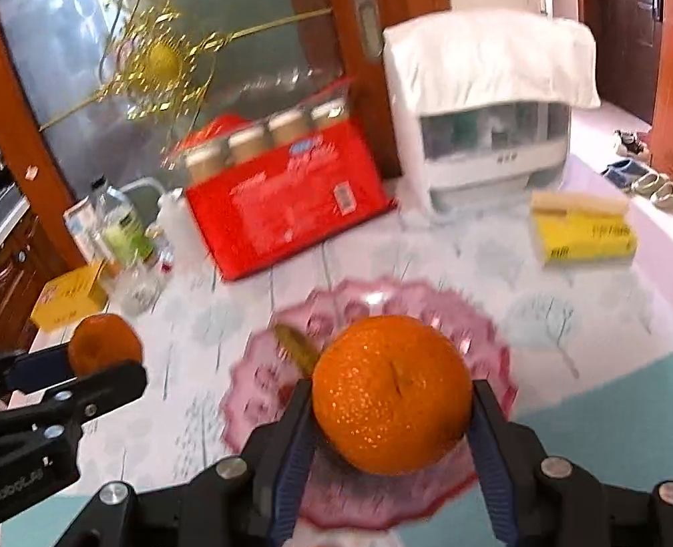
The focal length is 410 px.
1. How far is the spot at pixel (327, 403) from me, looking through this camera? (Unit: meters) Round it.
0.11 meters
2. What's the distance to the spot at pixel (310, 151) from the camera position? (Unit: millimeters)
574 millimeters
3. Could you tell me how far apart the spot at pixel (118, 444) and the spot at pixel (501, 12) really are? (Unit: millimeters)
768 millimeters
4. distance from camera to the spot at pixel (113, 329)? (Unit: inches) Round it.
7 inches
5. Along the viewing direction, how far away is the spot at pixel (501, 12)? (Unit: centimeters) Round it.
44 centimeters
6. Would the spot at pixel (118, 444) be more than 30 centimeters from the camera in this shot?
Yep
